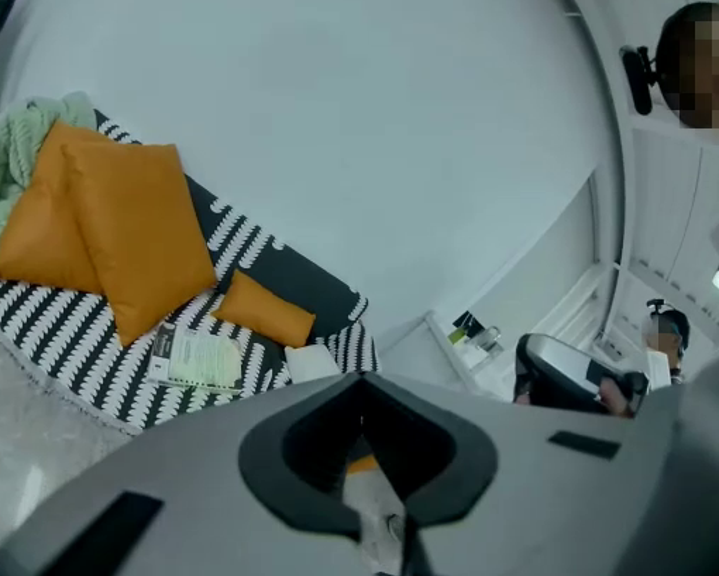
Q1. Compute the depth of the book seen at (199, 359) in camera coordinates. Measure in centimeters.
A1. 49.9 cm

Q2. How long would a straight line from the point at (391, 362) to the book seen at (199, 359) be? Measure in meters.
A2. 1.051 m

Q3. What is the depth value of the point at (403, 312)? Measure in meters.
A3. 1.195 m

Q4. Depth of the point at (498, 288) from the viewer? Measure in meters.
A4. 1.579 m

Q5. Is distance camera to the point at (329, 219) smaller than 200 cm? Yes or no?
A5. yes

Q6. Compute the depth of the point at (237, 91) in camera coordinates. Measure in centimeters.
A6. 48.9 cm

